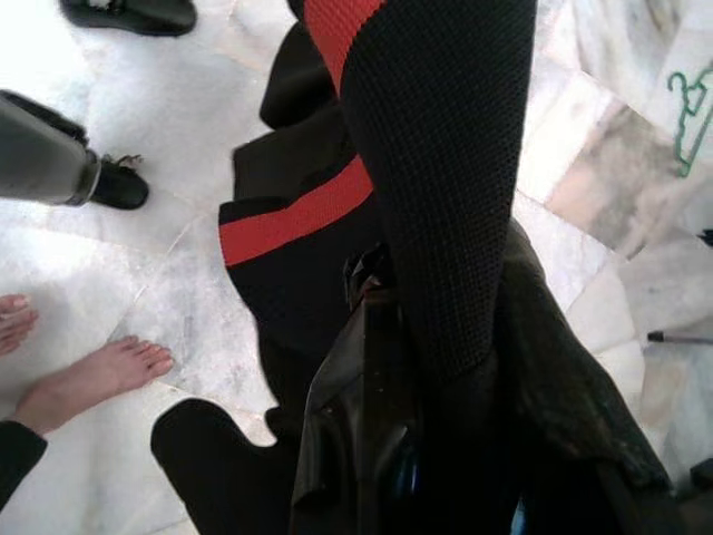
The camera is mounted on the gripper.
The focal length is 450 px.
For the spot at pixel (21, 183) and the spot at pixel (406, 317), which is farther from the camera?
spot at pixel (21, 183)

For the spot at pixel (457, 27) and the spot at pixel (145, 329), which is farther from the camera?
spot at pixel (145, 329)

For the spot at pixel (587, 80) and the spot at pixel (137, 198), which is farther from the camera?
spot at pixel (587, 80)

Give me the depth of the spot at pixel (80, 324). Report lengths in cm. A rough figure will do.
75

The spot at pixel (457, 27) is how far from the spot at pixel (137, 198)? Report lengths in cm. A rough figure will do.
78

